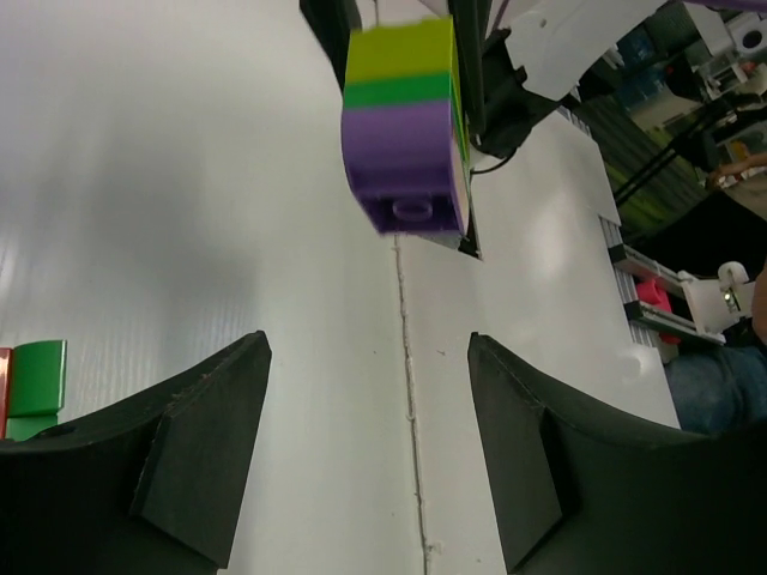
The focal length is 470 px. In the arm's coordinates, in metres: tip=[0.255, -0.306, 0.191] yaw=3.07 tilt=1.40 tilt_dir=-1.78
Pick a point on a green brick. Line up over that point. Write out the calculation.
Green brick: pixel (36, 377)
Spot straight below the gripper: (190, 434)
Error right in the picture ≈ -0.083 m
Error up in the picture ≈ 0.010 m
Picture right, in the arm's axes = (cos(yaw), sin(yaw)) = (cos(3.07), sin(3.07)) = (-0.997, 0.072)
Picture up, in the arm's axes = (-sin(yaw), cos(yaw)) = (-0.072, -0.997)
Move = error right × picture right + error up × picture up = -0.083 × (-0.997, 0.072) + 0.010 × (-0.072, -0.997) = (0.082, -0.016) m
Goal = tip + move = (0.255, -0.306) + (0.082, -0.016) = (0.337, -0.322) m
Distance to move = √(0.082² + (-0.016)²) = 0.084 m
Already lined up (within 0.02 m)? 0.084 ≥ 0.02, so no
